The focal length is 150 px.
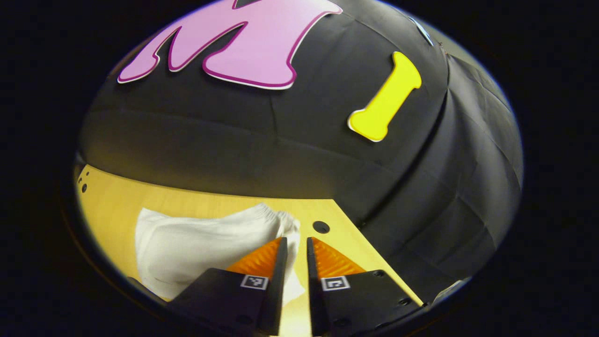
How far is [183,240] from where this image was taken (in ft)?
0.615

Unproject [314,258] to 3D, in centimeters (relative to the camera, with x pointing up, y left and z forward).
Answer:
(-7.7, -1.2, 10.0)

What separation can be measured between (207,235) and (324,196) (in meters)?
0.383

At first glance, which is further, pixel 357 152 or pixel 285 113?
pixel 357 152

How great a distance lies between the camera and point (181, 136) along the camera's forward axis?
18.8 centimetres

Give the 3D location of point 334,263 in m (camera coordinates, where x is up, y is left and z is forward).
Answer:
(-0.075, -0.026, 0.089)

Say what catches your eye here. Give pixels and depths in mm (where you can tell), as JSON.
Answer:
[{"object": "white trousers", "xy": [201, 243], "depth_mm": 206}, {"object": "wooden table", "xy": [112, 206]}]

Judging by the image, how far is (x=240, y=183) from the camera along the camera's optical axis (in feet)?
1.077

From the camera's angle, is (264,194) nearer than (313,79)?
No

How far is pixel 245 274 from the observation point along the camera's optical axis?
0.065m

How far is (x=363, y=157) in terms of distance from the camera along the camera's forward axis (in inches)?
14.94

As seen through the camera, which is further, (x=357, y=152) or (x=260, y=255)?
(x=357, y=152)

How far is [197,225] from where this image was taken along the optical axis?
0.758 ft

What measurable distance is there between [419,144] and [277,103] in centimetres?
55.0

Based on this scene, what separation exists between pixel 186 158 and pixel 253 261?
0.247 metres

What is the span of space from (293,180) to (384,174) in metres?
0.344

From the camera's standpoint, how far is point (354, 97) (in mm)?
238

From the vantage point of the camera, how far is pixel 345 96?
0.233m
